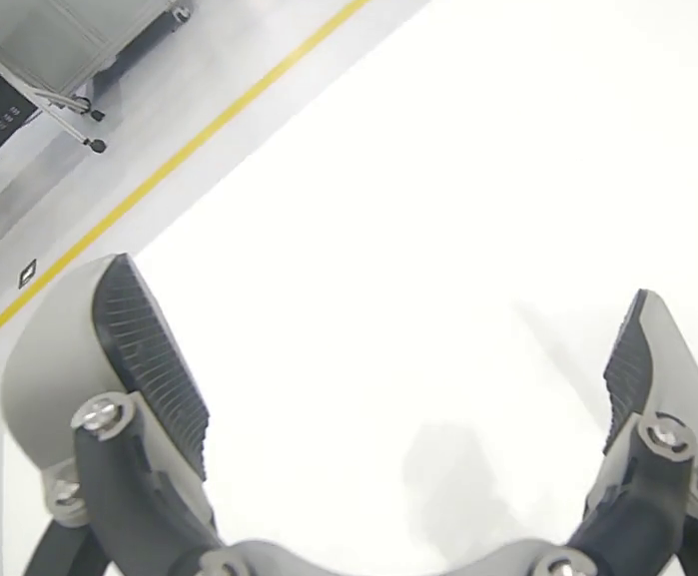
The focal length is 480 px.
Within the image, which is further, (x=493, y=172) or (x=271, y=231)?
(x=271, y=231)

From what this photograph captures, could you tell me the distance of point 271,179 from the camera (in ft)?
1.198

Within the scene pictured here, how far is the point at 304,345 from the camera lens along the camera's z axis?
28.2 centimetres

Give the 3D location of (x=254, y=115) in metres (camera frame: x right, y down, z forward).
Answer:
(-0.367, -0.670, 1.877)

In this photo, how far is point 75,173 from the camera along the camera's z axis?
8.401 feet

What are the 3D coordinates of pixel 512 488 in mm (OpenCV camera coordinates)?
(67, 83, 192)

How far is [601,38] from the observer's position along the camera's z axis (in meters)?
0.255

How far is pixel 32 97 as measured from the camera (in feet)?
7.593

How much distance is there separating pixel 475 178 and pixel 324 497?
18.7cm

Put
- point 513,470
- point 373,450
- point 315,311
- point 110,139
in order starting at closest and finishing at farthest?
point 513,470 < point 373,450 < point 315,311 < point 110,139

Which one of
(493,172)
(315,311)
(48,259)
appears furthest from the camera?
(48,259)

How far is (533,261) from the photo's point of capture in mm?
225

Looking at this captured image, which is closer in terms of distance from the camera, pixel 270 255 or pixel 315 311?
pixel 315 311

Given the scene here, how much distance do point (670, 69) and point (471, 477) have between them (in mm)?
228

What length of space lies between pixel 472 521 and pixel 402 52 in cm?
31.3

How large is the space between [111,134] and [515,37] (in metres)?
2.685

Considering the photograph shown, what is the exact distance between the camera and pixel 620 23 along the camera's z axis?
25.2 centimetres

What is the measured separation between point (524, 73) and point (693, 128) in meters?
0.106

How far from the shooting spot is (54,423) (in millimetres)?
91

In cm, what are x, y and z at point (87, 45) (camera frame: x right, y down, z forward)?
(-145.1, -134.3, 271.1)

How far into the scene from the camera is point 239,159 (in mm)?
1790

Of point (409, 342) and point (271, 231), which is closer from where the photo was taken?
point (409, 342)

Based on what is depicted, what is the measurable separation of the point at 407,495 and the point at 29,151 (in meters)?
3.687
